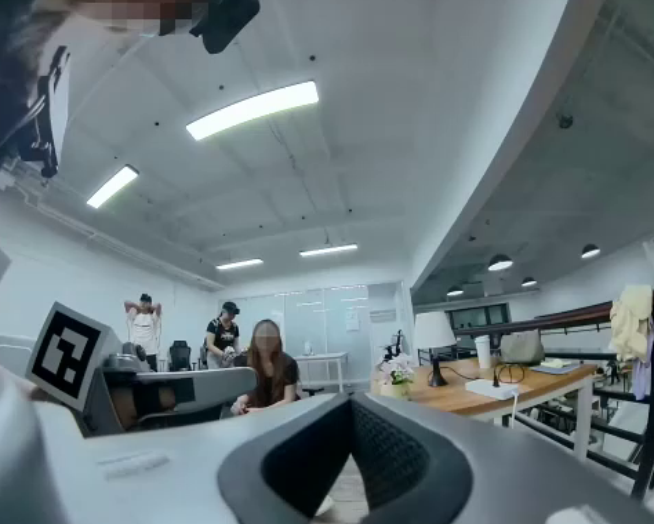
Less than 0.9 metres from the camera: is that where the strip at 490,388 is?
Yes
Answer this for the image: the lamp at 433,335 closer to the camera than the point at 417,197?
Yes
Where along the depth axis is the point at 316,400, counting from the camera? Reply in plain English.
0.09 metres, roughly.
